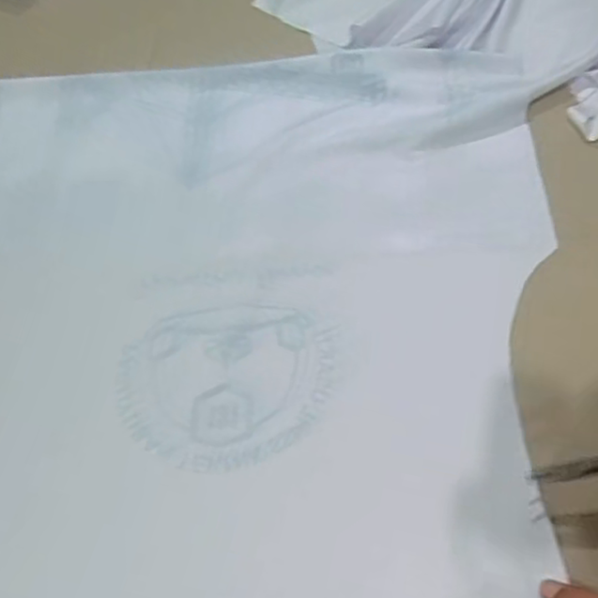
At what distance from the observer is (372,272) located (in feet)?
1.852

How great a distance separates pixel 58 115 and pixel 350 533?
0.501m

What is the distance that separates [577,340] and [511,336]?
0.054m

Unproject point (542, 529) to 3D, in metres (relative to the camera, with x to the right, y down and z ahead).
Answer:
(0.166, 0.156, 0.435)

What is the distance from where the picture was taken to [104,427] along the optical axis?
0.529 m

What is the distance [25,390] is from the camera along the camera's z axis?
0.547 m

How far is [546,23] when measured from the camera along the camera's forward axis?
2.096 ft

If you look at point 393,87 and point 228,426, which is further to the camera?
point 393,87

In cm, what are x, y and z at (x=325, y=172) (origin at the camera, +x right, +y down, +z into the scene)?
(2.6, -12.3, 61.0)

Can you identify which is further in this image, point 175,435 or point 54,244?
point 54,244

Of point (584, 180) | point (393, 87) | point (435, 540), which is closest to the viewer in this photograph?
point (435, 540)

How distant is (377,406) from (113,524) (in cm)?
21.0

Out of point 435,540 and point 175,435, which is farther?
point 175,435

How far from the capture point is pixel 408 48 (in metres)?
0.633

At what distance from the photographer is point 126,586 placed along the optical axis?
0.477 meters

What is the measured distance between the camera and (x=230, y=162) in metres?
0.631

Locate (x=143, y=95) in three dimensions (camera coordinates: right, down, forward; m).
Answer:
(-0.163, -0.217, 0.682)

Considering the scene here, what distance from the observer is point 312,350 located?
0.539 m

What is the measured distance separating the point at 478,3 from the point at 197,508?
1.856ft

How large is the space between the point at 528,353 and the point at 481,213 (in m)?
0.138

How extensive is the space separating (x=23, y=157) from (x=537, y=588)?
582 mm

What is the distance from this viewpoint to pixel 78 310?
1.900ft

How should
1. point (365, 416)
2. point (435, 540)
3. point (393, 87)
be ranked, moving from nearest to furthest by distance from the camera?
point (435, 540) → point (365, 416) → point (393, 87)
